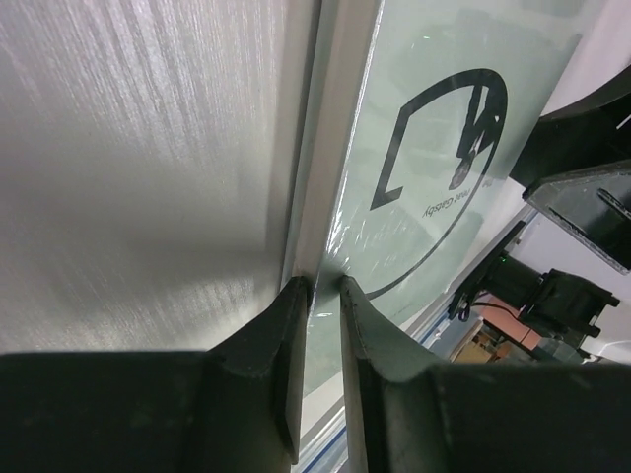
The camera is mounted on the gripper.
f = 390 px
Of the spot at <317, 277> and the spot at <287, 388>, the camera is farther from the spot at <317, 277>.
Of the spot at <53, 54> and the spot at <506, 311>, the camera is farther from the spot at <506, 311>.
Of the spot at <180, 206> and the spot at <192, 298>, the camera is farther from the spot at <192, 298>.
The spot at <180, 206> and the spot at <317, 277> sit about 6 cm from each other.
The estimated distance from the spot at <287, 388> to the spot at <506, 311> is 62 cm.
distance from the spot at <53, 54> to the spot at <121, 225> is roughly 4 cm
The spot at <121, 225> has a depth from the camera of 9 cm.
